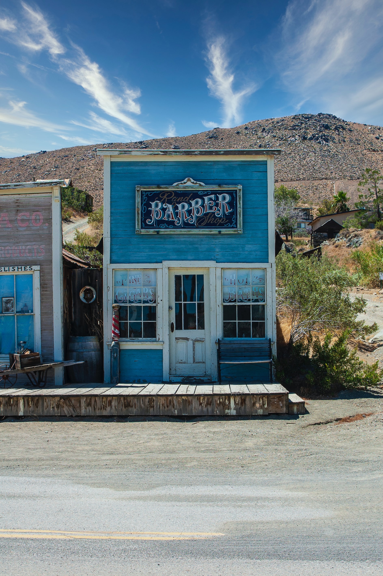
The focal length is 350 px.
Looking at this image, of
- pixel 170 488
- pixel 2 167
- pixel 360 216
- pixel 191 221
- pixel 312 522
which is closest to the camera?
pixel 312 522

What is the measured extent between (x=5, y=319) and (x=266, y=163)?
644 centimetres

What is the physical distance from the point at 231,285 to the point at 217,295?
379mm

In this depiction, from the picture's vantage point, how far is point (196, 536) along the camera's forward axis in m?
3.09

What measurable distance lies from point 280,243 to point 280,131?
8121 centimetres

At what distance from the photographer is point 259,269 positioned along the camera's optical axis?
24.4 ft

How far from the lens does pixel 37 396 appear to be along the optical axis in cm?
606

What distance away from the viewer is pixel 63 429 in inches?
221

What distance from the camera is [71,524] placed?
3281 mm

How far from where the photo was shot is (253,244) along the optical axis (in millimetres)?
7418

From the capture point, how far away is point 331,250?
32719 millimetres

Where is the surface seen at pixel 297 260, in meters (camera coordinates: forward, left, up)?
(11.40, -3.46, 0.88)

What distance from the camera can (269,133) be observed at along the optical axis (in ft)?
258

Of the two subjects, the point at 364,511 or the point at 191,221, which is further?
the point at 191,221

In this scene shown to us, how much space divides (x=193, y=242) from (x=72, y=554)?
5.64 m

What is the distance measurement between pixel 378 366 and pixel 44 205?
8200mm

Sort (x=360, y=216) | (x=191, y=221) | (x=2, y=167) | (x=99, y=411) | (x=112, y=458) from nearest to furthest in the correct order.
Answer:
(x=112, y=458), (x=99, y=411), (x=191, y=221), (x=360, y=216), (x=2, y=167)

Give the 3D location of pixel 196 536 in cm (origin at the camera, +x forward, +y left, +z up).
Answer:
(309, -5, -220)

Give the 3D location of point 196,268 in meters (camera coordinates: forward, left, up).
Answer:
(7.48, -0.10, 0.42)

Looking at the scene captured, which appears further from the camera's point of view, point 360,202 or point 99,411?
point 360,202

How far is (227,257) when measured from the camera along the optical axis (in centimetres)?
741

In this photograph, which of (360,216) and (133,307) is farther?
(360,216)

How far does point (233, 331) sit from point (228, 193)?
2919 millimetres
